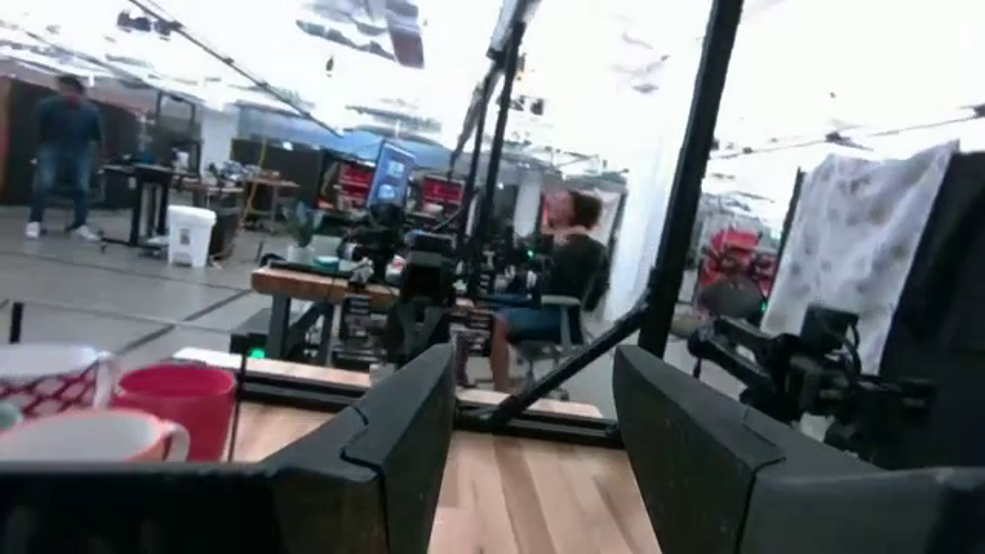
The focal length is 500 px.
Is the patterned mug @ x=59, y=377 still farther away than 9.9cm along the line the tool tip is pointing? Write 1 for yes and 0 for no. 1
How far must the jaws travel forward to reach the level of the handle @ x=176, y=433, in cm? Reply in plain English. The forward distance from the fingertips along the gripper's pointing direction to the handle @ x=176, y=433 is 20cm.
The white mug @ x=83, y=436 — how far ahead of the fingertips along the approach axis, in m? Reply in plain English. Projected onto the approach axis, the distance from the fingertips to the white mug @ x=83, y=436 comes to 0.16m.
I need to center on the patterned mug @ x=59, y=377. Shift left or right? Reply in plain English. To bring the tool in line with the patterned mug @ x=59, y=377, nudge it left.
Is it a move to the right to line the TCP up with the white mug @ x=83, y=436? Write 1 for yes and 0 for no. 0
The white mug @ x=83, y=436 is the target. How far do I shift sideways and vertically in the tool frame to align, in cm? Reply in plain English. To center the white mug @ x=83, y=436 on the tool axis, the gripper moves 27cm to the left and 14cm down.
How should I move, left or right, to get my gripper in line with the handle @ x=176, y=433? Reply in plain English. To bring the tool in line with the handle @ x=176, y=433, nudge it left.
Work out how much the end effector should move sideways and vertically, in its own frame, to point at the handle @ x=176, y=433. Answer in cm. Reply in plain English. To center the handle @ x=176, y=433 on the tool axis, the gripper moves 24cm to the left and 17cm down.
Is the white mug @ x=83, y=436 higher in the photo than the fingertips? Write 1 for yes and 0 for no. 0.
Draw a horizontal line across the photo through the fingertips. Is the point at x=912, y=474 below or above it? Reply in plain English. The point at x=912, y=474 appears below the fingertips in the photo.
